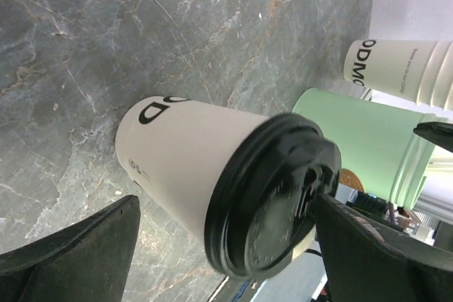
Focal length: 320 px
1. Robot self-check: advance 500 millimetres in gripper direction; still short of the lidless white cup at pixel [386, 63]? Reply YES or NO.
NO
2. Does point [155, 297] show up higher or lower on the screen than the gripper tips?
In the picture, point [155, 297] appears lower than the gripper tips.
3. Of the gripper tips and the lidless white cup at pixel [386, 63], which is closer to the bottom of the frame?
The gripper tips are closer to the bottom edge than the lidless white cup at pixel [386, 63].
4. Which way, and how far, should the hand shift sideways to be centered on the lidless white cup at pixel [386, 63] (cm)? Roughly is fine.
About 22 centimetres to the right, I think.
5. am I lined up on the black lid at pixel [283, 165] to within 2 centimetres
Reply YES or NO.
NO
